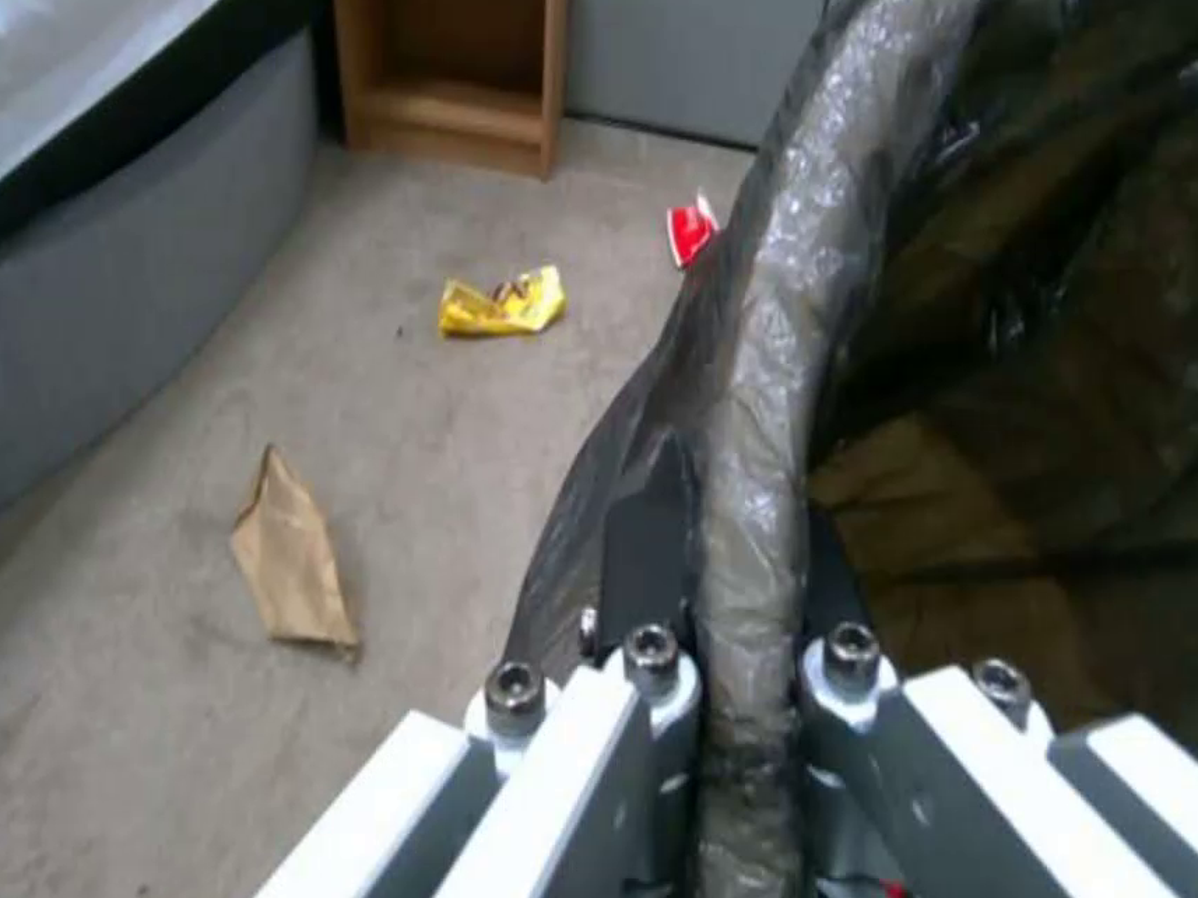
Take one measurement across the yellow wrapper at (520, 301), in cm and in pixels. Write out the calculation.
Physical size ≈ 18.3 cm
Endpoints: (440, 314), (566, 295)
Size in the image = √((566 − 440)² + (314 − 295)²) = 127 px
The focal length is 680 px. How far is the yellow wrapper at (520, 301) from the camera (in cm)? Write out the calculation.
Depth = focal length × physical size ÷ size in the image = 680 × 18.3 ÷ 127 = 98.0 cm
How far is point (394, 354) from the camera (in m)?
0.910
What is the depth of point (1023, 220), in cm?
17.7
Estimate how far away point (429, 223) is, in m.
1.149
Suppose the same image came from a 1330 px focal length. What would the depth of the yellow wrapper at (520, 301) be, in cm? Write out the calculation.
Depth = focal length × physical size ÷ size in the image = 1330 × 18.3 ÷ 127 = 191.6 cm
